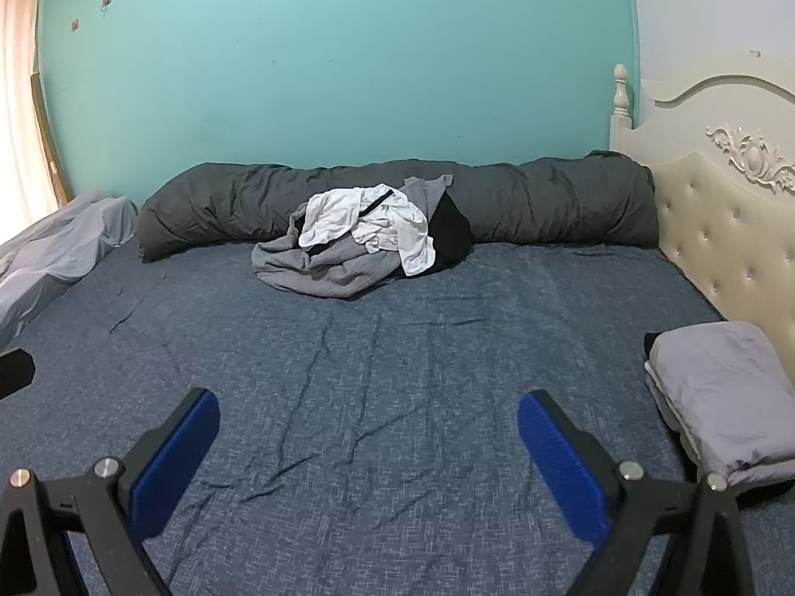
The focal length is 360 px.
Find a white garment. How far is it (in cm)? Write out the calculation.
Location: (397, 224)
Edge pixels: (306, 207), (432, 239)
Size in the image = sqrt((432 - 306)^2 + (239 - 207)^2) = 130 px
True size ≈ 30.6 cm
Distance from the camera = focal length * true size / size in the image = 360 * 30.6 / 130 = 84.7 cm
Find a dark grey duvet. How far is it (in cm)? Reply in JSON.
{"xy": [367, 498], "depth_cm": 38.1}
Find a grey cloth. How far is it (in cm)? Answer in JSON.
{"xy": [345, 269], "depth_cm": 76.4}
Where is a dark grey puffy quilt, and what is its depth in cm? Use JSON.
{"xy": [601, 195], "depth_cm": 75.4}
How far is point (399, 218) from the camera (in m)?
0.817
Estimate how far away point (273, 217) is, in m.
0.952
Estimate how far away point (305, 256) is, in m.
0.795
